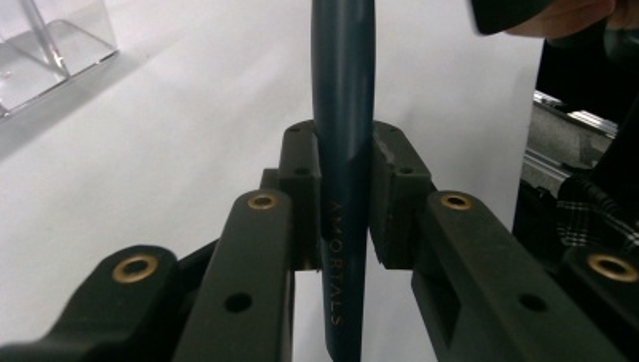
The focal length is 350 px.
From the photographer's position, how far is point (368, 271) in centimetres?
18.9

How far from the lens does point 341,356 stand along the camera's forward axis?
0.116 metres

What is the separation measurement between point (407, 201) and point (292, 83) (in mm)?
206

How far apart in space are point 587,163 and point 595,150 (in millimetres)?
101

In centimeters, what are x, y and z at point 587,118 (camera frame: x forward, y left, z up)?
(126.1, -98.6, 22.9)

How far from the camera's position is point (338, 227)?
0.310 ft

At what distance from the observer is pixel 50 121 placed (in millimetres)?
206

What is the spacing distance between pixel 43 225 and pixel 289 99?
0.540 ft

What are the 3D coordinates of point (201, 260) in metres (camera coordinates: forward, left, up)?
(0.074, 0.025, -0.017)

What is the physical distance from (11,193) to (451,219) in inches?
8.39

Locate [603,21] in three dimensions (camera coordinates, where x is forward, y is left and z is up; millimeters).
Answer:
(176, -145, 81)

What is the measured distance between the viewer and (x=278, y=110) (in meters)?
0.247

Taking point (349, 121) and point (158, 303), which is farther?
point (349, 121)

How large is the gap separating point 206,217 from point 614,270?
0.172 m

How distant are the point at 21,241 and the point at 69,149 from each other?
0.058 meters

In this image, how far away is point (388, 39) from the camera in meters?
0.327

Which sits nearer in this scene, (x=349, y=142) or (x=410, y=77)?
(x=349, y=142)

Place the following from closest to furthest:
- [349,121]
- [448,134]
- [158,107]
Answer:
[349,121] < [158,107] < [448,134]

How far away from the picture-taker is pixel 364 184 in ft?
0.300

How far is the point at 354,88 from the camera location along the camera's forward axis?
83mm

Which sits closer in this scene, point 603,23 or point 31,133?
point 603,23

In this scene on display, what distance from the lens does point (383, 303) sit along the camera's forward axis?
0.180 m

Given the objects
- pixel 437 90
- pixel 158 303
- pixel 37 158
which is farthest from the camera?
pixel 437 90
